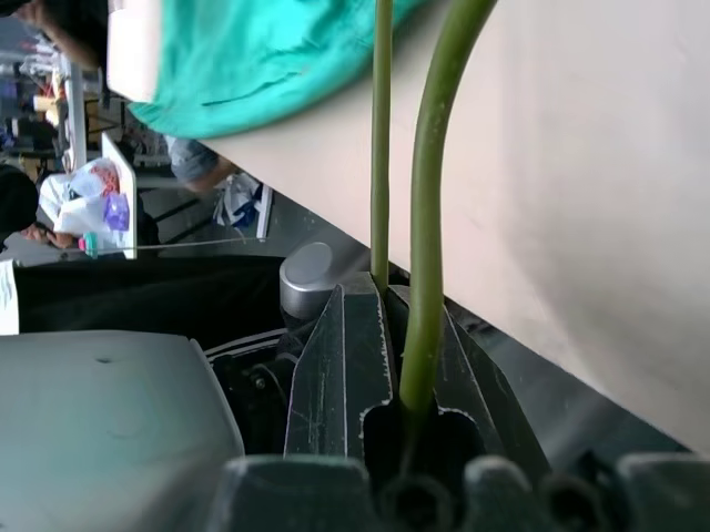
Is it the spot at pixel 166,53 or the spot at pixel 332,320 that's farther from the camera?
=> spot at pixel 166,53
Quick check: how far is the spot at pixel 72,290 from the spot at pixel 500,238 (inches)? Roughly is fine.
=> 33
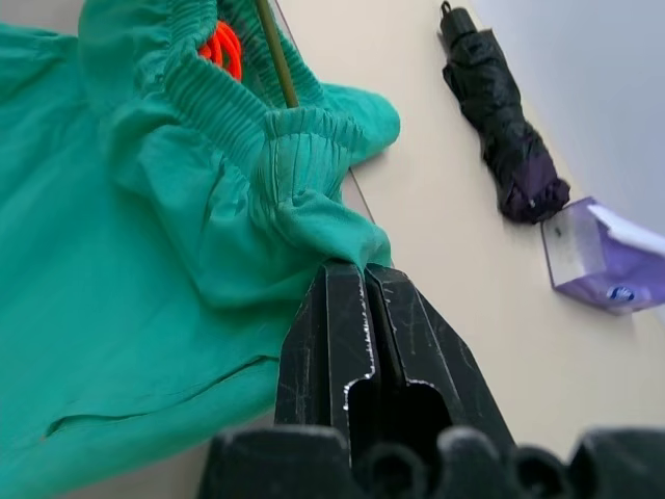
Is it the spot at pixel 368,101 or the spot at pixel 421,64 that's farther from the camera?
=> spot at pixel 421,64
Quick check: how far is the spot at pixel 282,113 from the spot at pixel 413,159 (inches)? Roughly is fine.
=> 13
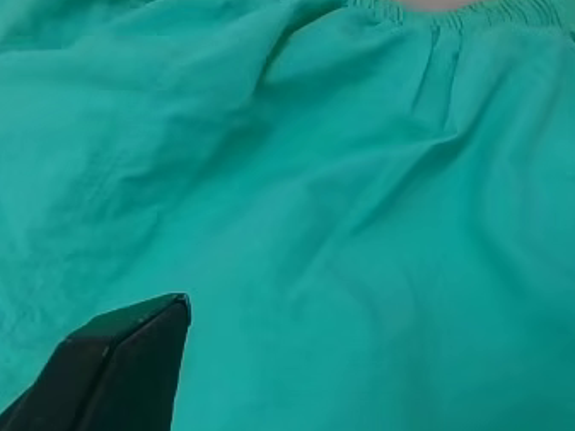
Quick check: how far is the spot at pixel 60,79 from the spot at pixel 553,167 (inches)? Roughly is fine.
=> 7
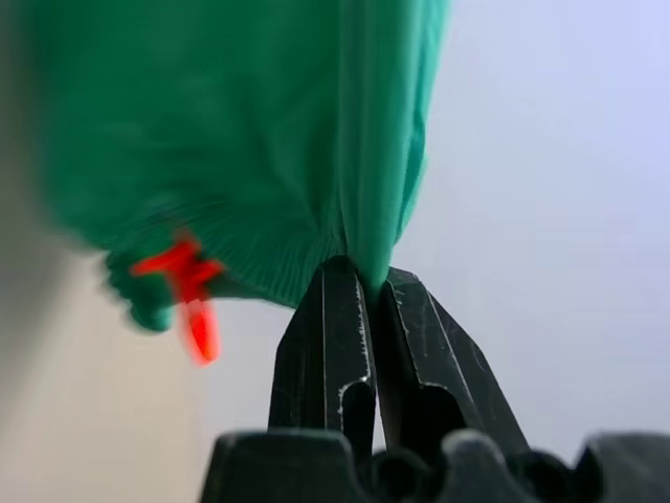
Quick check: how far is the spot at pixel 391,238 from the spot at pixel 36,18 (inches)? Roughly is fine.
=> 7
